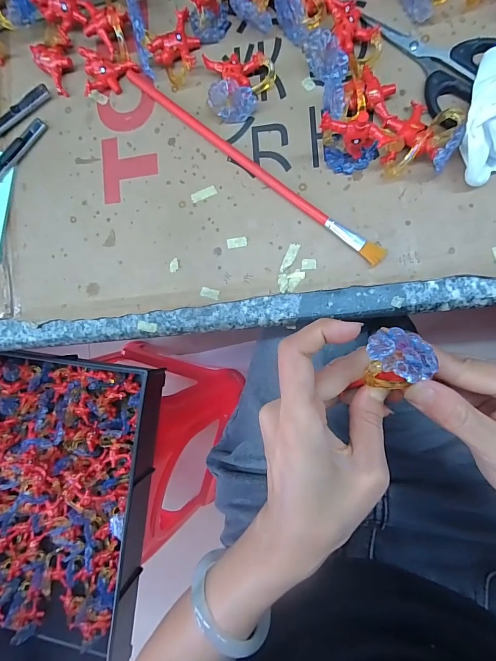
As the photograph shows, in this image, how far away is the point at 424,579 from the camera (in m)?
0.294

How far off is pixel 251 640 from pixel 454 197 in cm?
34.9

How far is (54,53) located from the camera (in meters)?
0.304

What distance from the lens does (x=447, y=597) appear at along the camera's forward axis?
28.7 centimetres

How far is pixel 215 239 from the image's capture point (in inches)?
11.19

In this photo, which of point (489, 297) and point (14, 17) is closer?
point (489, 297)

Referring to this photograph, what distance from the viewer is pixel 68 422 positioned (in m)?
0.534

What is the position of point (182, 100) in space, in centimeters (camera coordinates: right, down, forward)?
(-5.5, -19.4, 29.4)

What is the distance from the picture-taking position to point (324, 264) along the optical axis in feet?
0.888

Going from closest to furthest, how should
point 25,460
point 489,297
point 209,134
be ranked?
point 489,297
point 209,134
point 25,460

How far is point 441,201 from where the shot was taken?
257 millimetres

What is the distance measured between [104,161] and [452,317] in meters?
0.898

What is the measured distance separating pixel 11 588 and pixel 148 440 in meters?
0.353

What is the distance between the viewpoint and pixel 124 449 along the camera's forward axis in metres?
0.521

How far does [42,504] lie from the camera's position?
0.538 m

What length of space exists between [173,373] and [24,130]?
0.660 meters

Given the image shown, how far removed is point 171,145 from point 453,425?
0.955ft

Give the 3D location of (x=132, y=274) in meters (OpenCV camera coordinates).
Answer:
(-0.098, -0.047, 0.296)

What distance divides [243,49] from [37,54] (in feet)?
0.590

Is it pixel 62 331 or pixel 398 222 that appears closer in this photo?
pixel 398 222

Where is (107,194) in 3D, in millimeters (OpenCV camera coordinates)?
(-122, -117, 301)

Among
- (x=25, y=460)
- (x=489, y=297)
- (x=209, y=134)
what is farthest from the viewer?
(x=25, y=460)

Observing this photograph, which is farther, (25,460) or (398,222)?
(25,460)
